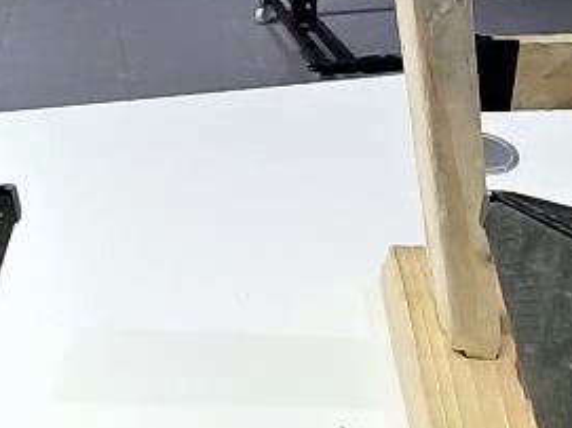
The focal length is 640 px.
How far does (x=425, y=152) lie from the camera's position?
7.11 inches

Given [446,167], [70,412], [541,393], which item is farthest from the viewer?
[70,412]

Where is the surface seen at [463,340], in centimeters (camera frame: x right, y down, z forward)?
(6.0, 4.2, 22.4)

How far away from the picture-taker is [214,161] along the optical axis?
0.412 metres

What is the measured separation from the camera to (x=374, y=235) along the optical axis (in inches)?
13.94

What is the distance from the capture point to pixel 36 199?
37.5 cm

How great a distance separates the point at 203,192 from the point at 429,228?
0.701 ft

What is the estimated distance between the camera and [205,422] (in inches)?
10.03

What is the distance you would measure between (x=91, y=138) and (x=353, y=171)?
181mm

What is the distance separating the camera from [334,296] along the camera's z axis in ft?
1.030

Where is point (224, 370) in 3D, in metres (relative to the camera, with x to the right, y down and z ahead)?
(-0.026, 0.065, 0.276)

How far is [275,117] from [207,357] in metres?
0.226

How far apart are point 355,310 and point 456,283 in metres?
0.111

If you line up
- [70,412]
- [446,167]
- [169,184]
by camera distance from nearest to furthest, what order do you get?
[446,167]
[70,412]
[169,184]

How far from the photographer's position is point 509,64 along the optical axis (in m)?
0.175

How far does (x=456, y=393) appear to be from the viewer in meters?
0.227

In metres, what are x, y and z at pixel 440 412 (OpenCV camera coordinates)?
(0.051, 0.066, 0.224)

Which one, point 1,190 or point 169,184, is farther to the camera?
point 169,184

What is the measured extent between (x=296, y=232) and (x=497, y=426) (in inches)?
6.28

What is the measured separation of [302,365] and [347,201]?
4.98 inches

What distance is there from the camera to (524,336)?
0.089 meters

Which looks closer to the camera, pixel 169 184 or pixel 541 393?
pixel 541 393

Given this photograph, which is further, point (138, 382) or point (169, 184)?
point (169, 184)
